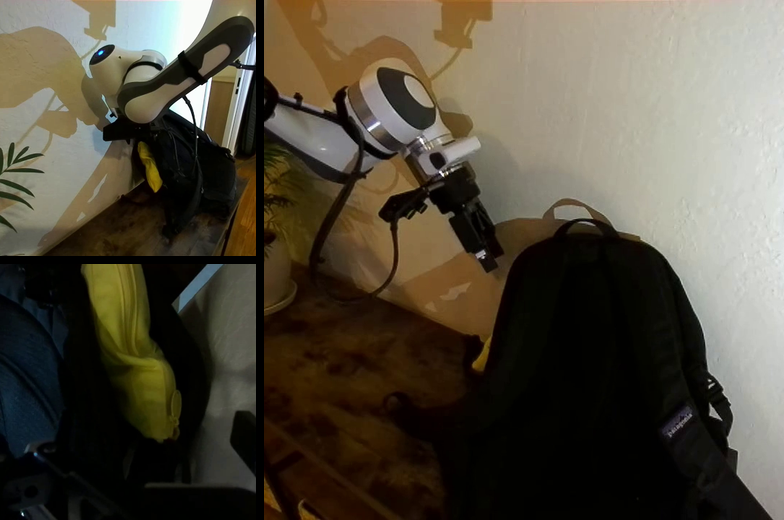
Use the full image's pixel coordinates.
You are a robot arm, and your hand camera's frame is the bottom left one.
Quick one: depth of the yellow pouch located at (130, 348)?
The yellow pouch located at (130, 348) sits about 248 mm away.
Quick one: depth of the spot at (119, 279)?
The spot at (119, 279) sits about 240 mm away.
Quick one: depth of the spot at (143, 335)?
The spot at (143, 335) sits about 256 mm away.
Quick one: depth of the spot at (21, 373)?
The spot at (21, 373) sits about 322 mm away.
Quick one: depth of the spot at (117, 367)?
The spot at (117, 367) sits about 248 mm away.
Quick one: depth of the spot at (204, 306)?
The spot at (204, 306) sits about 348 mm away.
